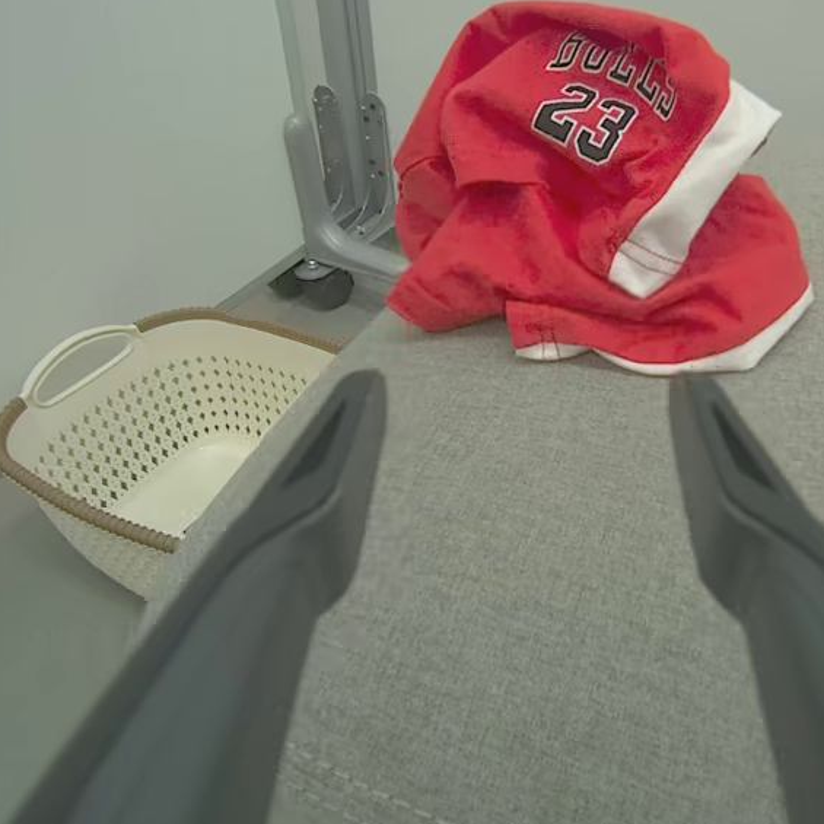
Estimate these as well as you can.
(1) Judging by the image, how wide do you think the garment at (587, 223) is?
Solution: approximately 6.7 inches
